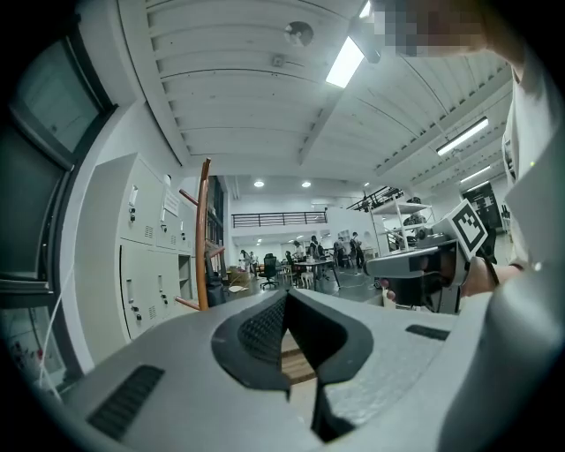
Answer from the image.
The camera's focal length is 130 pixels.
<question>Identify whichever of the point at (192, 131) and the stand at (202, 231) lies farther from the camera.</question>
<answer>point at (192, 131)</answer>
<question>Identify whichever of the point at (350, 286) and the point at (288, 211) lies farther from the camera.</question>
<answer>point at (288, 211)</answer>
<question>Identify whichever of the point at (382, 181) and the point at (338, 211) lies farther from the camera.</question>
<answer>point at (338, 211)</answer>
